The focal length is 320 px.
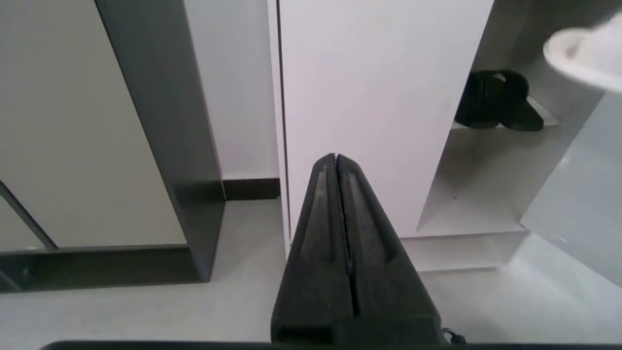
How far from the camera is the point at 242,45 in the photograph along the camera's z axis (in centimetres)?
61.3

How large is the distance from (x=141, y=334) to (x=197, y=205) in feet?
0.859

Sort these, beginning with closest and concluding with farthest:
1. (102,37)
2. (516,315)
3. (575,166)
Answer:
1. (102,37)
2. (575,166)
3. (516,315)

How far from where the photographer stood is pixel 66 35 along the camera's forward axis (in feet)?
1.111

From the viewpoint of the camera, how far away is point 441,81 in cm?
40.2

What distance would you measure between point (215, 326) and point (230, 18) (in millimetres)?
575

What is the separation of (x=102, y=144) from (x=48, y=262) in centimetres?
41.3

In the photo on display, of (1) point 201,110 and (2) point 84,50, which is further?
(1) point 201,110

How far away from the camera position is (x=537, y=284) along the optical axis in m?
0.676

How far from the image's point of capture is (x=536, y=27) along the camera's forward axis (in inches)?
22.60

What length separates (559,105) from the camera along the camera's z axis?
52.6 cm

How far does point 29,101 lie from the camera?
0.386m

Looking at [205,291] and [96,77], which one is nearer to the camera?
[96,77]

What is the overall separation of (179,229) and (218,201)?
8.61 inches

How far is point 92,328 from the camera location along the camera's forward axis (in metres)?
0.612

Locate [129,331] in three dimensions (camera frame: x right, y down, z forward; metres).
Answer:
(-0.339, 0.288, 0.609)

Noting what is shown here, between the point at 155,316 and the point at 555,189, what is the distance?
0.762 metres

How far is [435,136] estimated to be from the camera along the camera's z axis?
1.505 ft

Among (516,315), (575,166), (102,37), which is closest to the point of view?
(102,37)

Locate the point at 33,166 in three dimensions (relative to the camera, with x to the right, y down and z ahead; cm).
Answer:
(-38.4, -1.7, 44.9)

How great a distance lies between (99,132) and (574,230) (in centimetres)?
74.1

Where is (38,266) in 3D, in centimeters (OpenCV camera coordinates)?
(-55.4, 18.0, 66.1)

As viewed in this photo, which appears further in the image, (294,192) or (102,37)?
(294,192)
